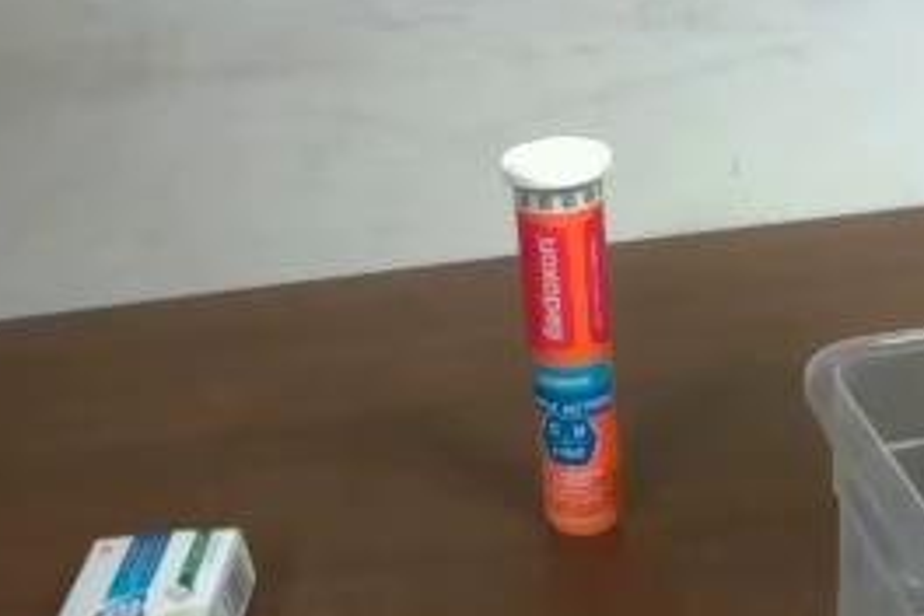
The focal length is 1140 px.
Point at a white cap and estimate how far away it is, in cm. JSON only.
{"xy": [554, 162], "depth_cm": 34.1}
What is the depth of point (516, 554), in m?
0.40
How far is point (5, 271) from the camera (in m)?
0.61
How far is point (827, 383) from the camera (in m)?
0.29
